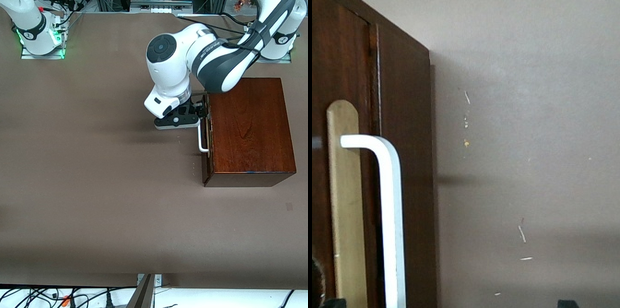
Give me the depth of the handle at 392,252. Use cm. No need to be exact.
Answer: 20 centimetres
The surface at 346,126 — depth? Use cm. No need to be exact.
Answer: 21 centimetres
Which of the surface at 539,163 or the surface at 393,55 is the shorter distance from the camera?
Answer: the surface at 393,55
Tell me how far into the scene the surface at 453,72 sits, measured from the camera. Use cm. No need to be exact.
Answer: 36 centimetres
Can you tell how far the surface at 500,131 is from the camera? Use cm. No need to be exact.
Answer: 35 centimetres
how far between the surface at 500,131 and the handle at 392,252
Use cm. No need to be exact.
Answer: 18 centimetres
Taking depth into account, what's the distance between the surface at 493,233 and the surface at 453,72? Use cm. No need to be exact.
Answer: 16 centimetres
